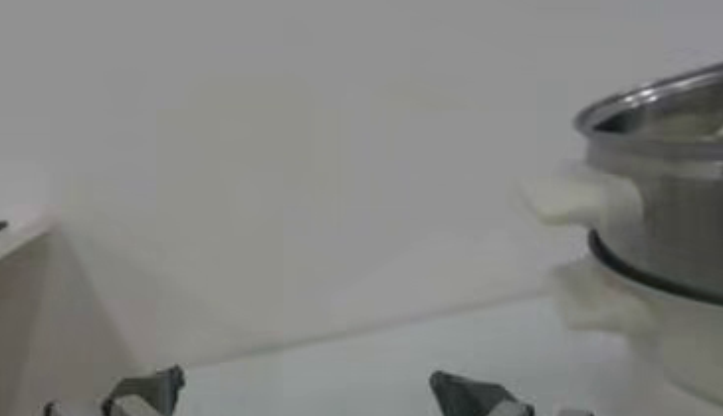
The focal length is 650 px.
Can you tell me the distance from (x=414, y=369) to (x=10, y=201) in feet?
1.559

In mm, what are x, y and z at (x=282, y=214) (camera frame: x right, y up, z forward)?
(-87, -8, 696)

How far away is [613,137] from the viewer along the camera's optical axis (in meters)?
0.340

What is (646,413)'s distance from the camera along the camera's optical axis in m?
0.390

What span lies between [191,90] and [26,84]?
181mm

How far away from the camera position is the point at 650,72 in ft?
2.199

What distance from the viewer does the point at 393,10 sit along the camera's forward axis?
65.5 centimetres

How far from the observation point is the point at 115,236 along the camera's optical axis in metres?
0.699

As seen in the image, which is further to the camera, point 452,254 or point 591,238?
point 452,254

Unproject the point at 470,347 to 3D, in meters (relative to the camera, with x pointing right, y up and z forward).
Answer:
(0.102, -0.134, 0.637)

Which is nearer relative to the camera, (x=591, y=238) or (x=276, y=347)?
(x=591, y=238)

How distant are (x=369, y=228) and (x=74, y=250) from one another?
1.088ft

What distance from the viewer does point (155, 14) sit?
652 mm

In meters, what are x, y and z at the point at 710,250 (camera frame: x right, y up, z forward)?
(0.153, -0.019, 0.306)

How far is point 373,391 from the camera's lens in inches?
23.39

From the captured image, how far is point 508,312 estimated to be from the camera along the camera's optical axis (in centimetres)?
69.6

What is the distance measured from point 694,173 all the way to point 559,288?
0.405 ft

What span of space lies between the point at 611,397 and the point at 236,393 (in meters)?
0.340

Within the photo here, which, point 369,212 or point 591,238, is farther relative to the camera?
point 369,212

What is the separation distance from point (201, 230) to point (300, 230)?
10.9 cm

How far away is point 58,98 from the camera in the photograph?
668 millimetres
